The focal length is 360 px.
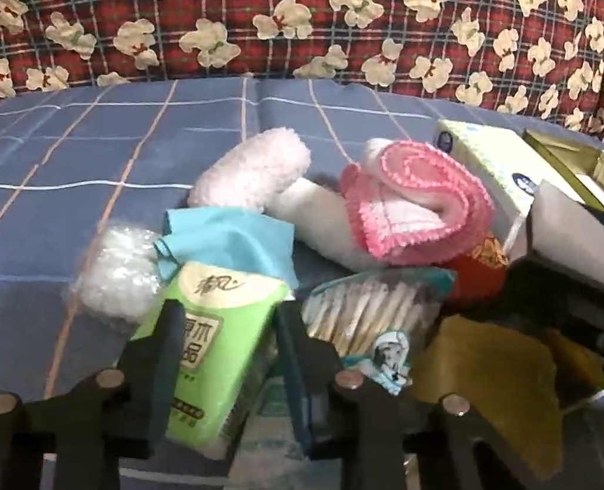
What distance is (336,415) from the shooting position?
0.248 ft

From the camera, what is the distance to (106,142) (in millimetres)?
279

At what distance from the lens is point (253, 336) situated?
0.11 metres

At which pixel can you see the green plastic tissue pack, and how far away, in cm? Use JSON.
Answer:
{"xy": [215, 336], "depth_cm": 10.9}

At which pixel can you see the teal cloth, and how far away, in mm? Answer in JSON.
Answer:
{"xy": [233, 239], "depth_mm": 155}

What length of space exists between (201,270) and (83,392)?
64mm

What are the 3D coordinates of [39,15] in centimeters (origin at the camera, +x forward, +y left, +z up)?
(30.1, 32.4, 29.9)

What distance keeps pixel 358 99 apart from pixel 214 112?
7.45 inches

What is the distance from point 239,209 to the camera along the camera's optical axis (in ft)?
0.55

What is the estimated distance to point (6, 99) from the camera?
357 millimetres

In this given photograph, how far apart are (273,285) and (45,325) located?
4.55 inches

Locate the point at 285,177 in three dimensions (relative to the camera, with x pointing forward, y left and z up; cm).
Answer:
(18.2, 0.8, 3.4)

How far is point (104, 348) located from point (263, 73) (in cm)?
41.5

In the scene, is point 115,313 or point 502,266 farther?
point 502,266

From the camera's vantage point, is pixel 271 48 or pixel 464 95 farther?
pixel 464 95

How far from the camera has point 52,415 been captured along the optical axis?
5.9cm

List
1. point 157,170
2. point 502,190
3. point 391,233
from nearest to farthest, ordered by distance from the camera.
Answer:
point 391,233, point 502,190, point 157,170

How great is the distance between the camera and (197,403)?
0.310 ft

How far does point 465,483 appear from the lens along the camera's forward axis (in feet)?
0.18
